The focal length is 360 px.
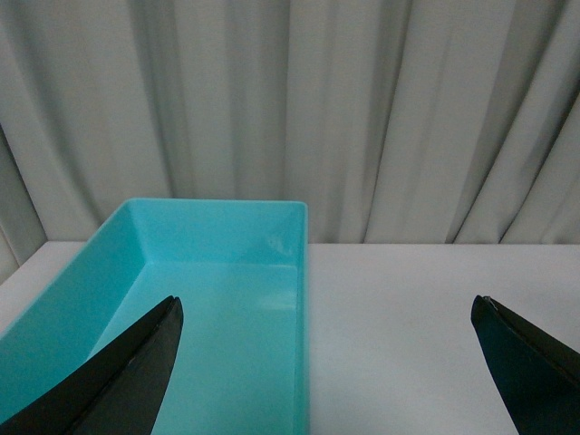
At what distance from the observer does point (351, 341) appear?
1.344ft

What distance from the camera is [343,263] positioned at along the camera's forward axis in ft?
1.745

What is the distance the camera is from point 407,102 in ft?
1.430

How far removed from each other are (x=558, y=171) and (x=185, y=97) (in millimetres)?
504

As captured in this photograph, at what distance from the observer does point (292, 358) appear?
1.259 ft

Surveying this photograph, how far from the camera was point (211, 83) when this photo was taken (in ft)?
1.407

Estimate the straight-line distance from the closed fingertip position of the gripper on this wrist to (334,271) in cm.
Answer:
41.9

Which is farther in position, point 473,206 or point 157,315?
point 473,206

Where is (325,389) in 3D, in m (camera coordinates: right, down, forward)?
(0.036, 0.165, 0.358)

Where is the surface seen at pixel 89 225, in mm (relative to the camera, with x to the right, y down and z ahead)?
(-303, 4, 543)

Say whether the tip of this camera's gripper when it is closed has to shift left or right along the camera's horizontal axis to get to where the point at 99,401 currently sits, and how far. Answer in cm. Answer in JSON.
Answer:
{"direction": "left", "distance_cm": 4.3}

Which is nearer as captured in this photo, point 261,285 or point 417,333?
point 417,333

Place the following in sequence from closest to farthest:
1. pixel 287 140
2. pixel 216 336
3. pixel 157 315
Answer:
pixel 157 315 → pixel 216 336 → pixel 287 140

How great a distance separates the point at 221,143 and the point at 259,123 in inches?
2.21

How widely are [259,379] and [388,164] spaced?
0.313m

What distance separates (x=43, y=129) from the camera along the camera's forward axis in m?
0.449

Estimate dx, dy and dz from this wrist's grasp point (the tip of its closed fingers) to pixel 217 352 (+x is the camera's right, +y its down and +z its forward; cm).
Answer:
(-8.6, 11.9, 28.6)

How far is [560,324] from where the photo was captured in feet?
1.445

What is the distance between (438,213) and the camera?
21.33 inches

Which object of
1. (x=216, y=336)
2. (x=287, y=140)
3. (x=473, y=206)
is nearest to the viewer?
(x=216, y=336)

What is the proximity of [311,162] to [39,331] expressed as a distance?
1.157ft

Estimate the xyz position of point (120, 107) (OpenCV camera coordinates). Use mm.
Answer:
(-205, -140, 435)

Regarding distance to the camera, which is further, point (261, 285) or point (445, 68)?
point (261, 285)

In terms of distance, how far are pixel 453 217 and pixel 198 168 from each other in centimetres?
38.9

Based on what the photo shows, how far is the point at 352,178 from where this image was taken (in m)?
0.506

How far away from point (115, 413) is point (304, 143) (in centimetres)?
43.1

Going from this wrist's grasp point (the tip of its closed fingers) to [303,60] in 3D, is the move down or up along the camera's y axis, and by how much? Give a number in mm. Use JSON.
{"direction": "up", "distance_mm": 207}
